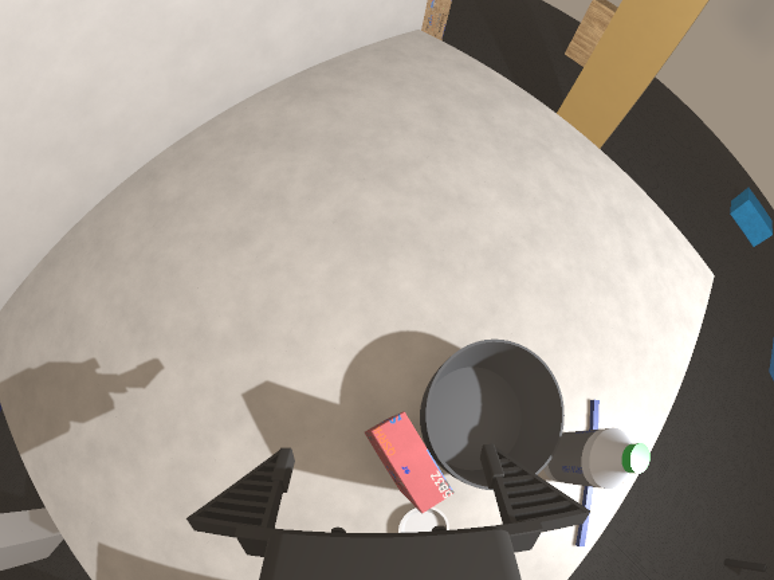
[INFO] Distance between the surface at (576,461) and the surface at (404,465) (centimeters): 21 cm
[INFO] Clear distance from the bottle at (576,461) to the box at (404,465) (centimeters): 16 cm
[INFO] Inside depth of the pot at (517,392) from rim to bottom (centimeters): 8 cm
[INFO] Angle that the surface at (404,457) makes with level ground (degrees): 0°
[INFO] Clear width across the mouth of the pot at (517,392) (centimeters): 15 cm
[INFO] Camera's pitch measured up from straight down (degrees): 24°
